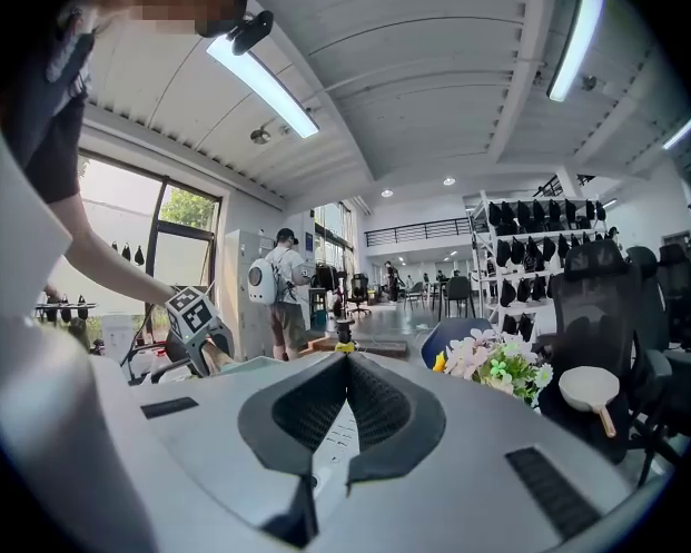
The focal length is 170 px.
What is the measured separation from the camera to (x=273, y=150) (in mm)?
1865

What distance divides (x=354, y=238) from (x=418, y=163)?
9.731 ft

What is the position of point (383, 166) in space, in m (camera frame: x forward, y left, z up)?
(2.357, -0.607, 1.765)

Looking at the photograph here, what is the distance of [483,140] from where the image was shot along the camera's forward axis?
5.044ft

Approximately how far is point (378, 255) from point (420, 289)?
61.79 inches

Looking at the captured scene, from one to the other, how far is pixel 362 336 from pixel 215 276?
2465 mm

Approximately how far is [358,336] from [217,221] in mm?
2957

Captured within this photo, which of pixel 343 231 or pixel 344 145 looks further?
pixel 343 231

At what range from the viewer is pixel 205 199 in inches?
82.46

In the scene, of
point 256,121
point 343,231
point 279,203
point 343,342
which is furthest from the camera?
point 343,231

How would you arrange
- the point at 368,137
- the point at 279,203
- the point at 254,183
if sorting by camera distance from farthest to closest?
1. the point at 279,203
2. the point at 254,183
3. the point at 368,137

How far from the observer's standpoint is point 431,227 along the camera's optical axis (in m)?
4.353

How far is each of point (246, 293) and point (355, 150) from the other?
7.484 ft

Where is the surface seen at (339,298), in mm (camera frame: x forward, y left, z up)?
(4522, 150, -603)

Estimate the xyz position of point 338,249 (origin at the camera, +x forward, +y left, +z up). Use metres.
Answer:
(4.921, 0.198, 0.792)

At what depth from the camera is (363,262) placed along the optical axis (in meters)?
5.065

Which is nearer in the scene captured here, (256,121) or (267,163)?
(256,121)

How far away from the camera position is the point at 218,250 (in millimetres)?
2156

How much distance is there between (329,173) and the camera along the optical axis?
251.3 centimetres

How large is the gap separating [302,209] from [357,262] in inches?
91.77

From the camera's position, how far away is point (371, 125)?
61.62 inches

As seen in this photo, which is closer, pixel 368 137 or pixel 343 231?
pixel 368 137

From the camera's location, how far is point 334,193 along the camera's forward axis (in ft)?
9.093
